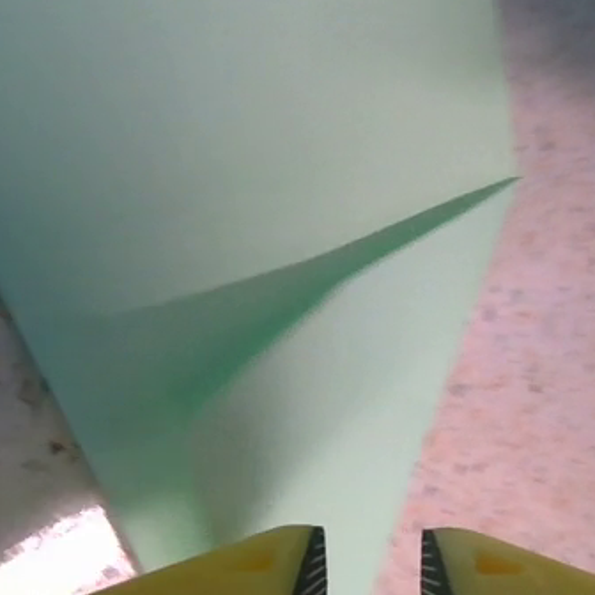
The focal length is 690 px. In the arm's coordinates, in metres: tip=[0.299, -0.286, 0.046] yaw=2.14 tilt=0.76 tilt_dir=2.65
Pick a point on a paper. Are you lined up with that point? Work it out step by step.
Paper: pixel (193, 98)
Going straight down, the gripper lands at: (237, 476)
Offset right in the picture ≈ -0.006 m
Offset up in the picture ≈ 0.065 m
Picture right, in the arm's axes = (cos(yaw), sin(yaw)) = (cos(2.14), sin(2.14)) = (-0.539, 0.842)
Picture up, in the arm's axes = (-sin(yaw), cos(yaw)) = (-0.842, -0.539)
Move = offset right * picture right + offset up * picture up = -0.006 * (-0.539, 0.842) + 0.065 * (-0.842, -0.539) = (-0.051, -0.040) m
New position = tip + move = (0.299, -0.286) + (-0.051, -0.040) = (0.248, -0.326) m
Distance to move = sqrt((-0.051)^2 + (-0.040)^2) = 0.065 m
Lined up (within 0.02 m)? 0.065 >= 0.02, so no
